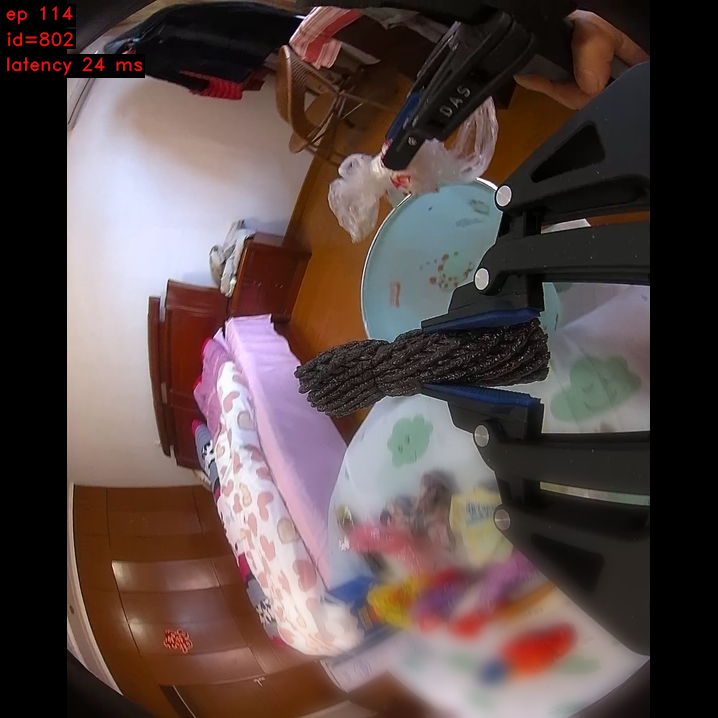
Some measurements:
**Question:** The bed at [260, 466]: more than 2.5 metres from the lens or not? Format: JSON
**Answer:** {"answer": false}

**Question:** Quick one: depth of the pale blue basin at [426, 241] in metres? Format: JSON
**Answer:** {"answer_m": 0.35}

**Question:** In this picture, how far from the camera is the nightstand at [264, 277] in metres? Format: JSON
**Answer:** {"answer_m": 1.71}

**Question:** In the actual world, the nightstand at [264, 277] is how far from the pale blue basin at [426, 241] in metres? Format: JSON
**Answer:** {"answer_m": 1.59}

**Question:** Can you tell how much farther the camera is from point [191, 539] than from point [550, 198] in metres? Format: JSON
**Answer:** {"answer_m": 2.28}

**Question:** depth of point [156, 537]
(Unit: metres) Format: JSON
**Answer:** {"answer_m": 2.08}

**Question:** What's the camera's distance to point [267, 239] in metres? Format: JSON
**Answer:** {"answer_m": 1.68}

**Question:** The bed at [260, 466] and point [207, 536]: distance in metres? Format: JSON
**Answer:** {"answer_m": 2.65}

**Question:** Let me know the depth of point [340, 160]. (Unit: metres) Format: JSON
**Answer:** {"answer_m": 1.50}

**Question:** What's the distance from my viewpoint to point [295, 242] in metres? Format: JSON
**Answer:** {"answer_m": 1.89}

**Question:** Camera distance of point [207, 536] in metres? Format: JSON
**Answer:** {"answer_m": 2.46}

